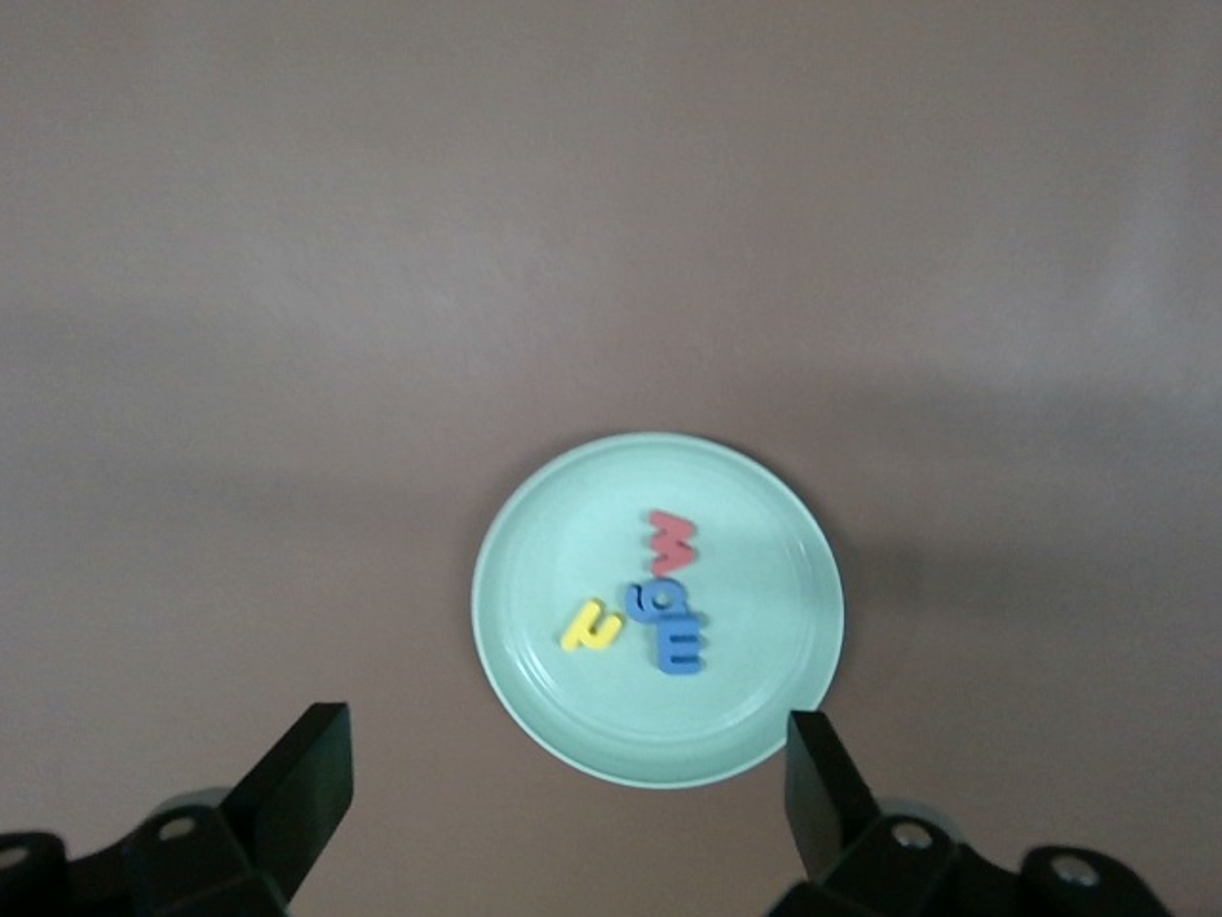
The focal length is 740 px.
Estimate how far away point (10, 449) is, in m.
0.445
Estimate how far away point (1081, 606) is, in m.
0.403
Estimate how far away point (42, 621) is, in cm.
46.1
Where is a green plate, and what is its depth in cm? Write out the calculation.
Pixel: (566, 543)
Edges: (537, 741), (776, 478)
Size in the image = √((776 - 537)² + (741 - 478)²) = 355 px
Actual size ≈ 19.9 cm
Depth = focal length · actual size / size in the image = 740 · 19.9 / 355 = 41.5 cm
